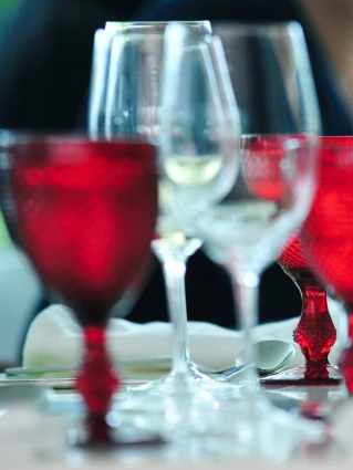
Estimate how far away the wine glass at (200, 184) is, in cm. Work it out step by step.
Edge pixels: (197, 28), (195, 400)
Physical size ≈ 18.8 cm
Size in the image = √((197 − 195)² + (400 − 28)²) = 372 px
Focal length ≈ 3670 px
Depth = focal length × physical size / size in the image = 3670 × 18.8 / 372 = 185.5 cm
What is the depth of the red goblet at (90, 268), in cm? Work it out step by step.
Edge pixels: (82, 137), (86, 445)
Physical size ≈ 15.4 cm
Size in the image = √((86 − 82)² + (445 − 137)²) = 308 px
Depth = focal length × physical size / size in the image = 3670 × 15.4 / 308 = 183.5 cm
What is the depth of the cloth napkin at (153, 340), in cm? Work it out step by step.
Edge pixels: (25, 336), (292, 338)
Physical size ≈ 15.3 cm
Size in the image = √((292 − 25)² + (338 − 336)²) = 267 px
Depth = focal length × physical size / size in the image = 3670 × 15.3 / 267 = 210.3 cm
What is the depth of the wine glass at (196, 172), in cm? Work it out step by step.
Edge pixels: (151, 23), (201, 390)
Physical size ≈ 19.8 cm
Size in the image = √((201 − 151)² + (390 − 23)²) = 370 px
Depth = focal length × physical size / size in the image = 3670 × 19.8 / 370 = 196.4 cm
